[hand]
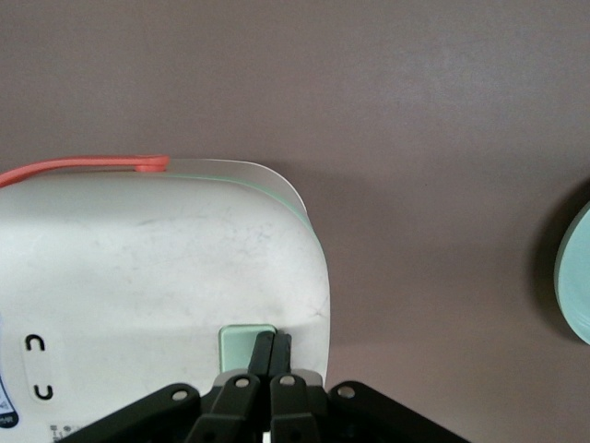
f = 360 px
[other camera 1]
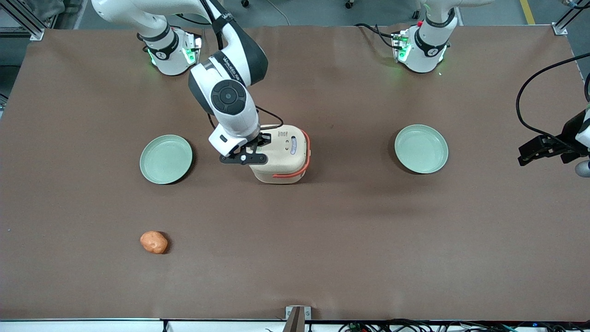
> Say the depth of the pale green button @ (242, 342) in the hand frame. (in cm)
15.5
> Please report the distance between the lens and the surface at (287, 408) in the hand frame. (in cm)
9.4
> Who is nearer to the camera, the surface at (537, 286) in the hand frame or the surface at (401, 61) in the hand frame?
surface at (401, 61) in the hand frame
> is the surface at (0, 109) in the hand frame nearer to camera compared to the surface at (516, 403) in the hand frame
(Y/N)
Y.
